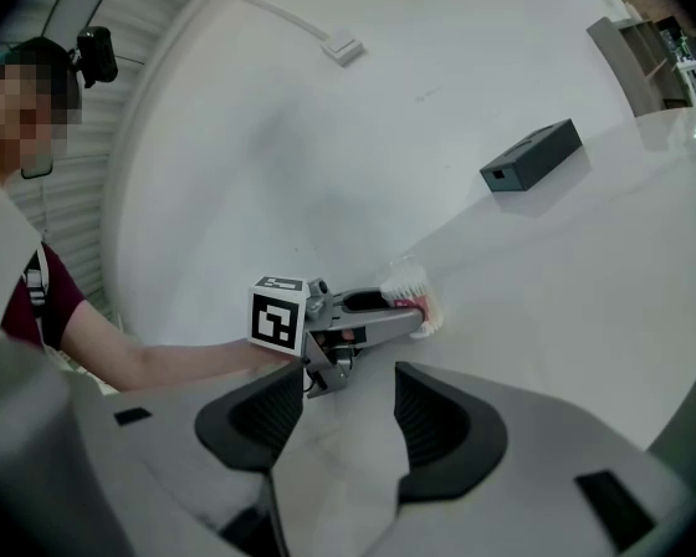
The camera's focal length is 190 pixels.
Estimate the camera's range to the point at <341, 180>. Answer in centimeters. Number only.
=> 48.9
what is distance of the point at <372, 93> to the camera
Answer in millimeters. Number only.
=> 374
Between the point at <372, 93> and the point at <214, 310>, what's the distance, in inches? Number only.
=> 42.7
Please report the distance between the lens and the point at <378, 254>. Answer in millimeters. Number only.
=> 553
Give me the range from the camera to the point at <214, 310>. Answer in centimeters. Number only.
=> 82.1
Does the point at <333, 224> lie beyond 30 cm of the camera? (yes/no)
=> yes
